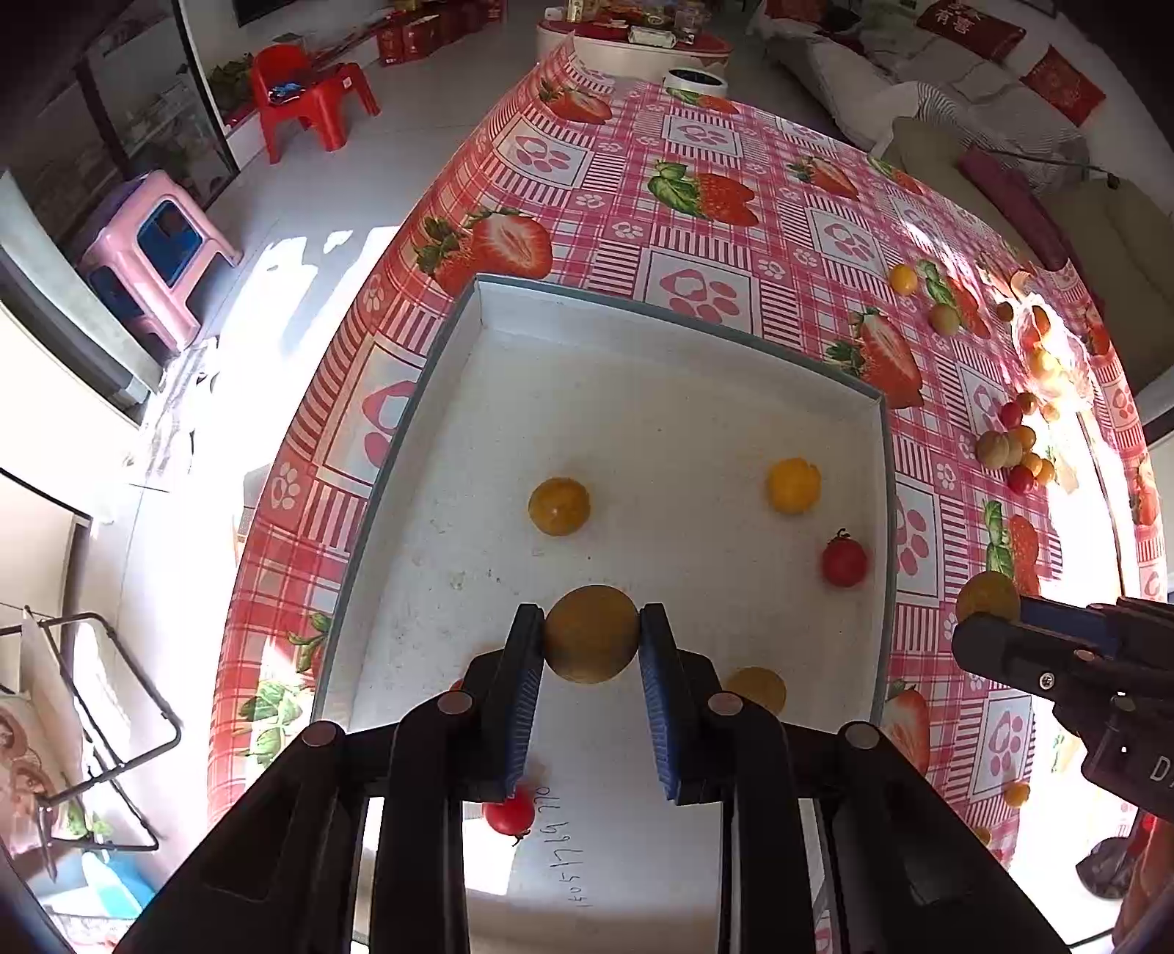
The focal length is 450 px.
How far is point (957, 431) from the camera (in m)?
0.229
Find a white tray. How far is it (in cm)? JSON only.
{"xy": [658, 409], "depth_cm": 20.5}
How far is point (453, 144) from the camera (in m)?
1.121
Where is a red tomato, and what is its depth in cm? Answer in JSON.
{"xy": [845, 561], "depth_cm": 17.5}
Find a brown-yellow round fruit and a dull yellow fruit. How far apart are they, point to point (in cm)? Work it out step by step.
Brown-yellow round fruit: pixel (593, 627), depth ≈ 10.6 cm
Dull yellow fruit: pixel (764, 687), depth ≈ 15.2 cm
Offset in the image plane ≈ 7.6 cm
Depth offset = 15.2 - 10.6 = 4.6 cm
Straight-line distance = √(offset in the image plane² + depth offset²) = √(7.6² + 4.6²) = 8.9 cm
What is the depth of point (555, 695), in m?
0.161
